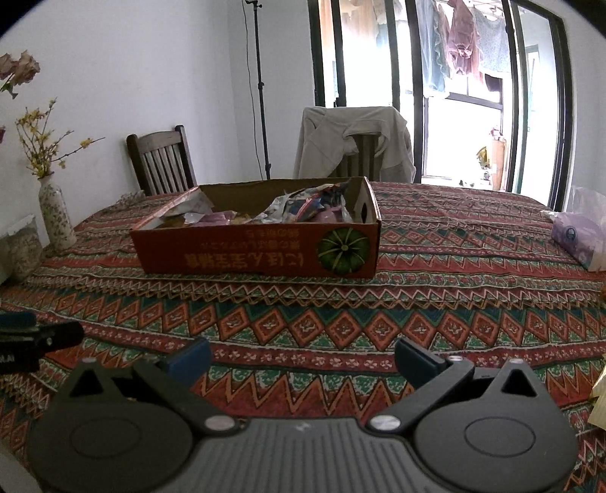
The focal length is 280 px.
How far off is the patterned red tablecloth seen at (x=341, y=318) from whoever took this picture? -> Roughly 0.269m from the viewpoint.
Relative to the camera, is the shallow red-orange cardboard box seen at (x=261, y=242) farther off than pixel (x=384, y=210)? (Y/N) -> N
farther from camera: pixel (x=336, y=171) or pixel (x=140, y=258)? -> I think pixel (x=336, y=171).
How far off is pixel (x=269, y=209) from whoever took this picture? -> Its depth is about 0.362m.
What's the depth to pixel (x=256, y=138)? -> That's 1.837m.
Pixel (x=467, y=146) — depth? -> 2.991m from the camera.
